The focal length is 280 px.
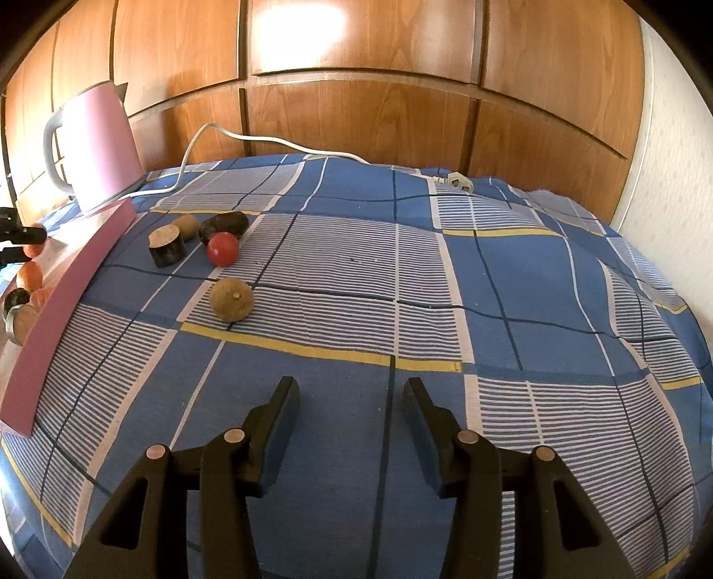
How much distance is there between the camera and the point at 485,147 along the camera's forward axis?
35.9 cm

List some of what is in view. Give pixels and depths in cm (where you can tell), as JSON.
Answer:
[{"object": "wooden panelling", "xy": [357, 112], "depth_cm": 35.4}, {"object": "blue checked cloth", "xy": [490, 267], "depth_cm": 20.3}, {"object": "red tomato", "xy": [223, 250], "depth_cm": 18.1}, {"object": "dark oblong fruit", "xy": [224, 226], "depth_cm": 19.4}, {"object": "plug", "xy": [456, 183]}, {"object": "small tan fruit", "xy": [186, 226], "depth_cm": 20.8}]

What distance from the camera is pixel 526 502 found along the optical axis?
0.157 feet

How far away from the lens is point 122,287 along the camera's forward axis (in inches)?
6.54

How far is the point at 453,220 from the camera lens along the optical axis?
0.245 metres

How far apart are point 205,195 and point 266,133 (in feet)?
0.646

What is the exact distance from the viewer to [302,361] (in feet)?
0.439

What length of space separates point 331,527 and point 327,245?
7.47 inches

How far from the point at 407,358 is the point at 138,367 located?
15.0 centimetres

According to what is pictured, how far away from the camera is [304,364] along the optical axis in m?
0.132

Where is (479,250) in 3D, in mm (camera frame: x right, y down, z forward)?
(114, -54, 220)

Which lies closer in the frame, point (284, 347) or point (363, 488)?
point (363, 488)

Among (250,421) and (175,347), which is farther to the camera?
(175,347)

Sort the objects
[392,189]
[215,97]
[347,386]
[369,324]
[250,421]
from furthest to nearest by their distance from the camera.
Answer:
[215,97] → [392,189] → [369,324] → [347,386] → [250,421]

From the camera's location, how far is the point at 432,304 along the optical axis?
16.9cm

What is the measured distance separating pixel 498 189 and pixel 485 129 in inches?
4.27

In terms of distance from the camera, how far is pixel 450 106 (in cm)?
32.2

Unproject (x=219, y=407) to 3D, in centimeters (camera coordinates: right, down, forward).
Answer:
(-6.0, 4.5, 11.0)
